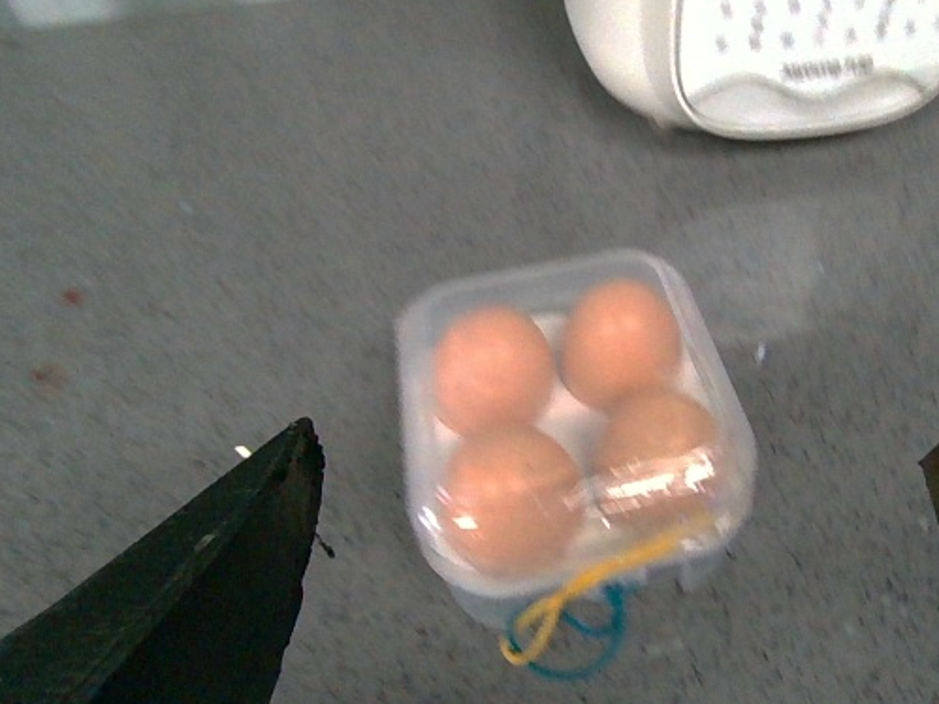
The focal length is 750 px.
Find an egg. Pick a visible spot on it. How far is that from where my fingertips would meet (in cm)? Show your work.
Where the fingertips would meet: at (621, 448), depth: about 10.2 cm
Egg: at (495, 371), depth: about 22.4 cm
Ahead = object depth - fingertip depth = 22.4 - 10.2 = 12.2 cm
Right of the fingertips: about -2.7 cm
Down from the fingertips: about 0.3 cm
Total distance = sqrt(ahead^2 + right^2 + down^2) = sqrt(12.2^2 + (-2.7)^2 + 0.3^2) = 12.5 cm
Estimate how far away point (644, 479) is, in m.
0.20
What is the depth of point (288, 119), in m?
0.43
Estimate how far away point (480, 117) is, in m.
0.43
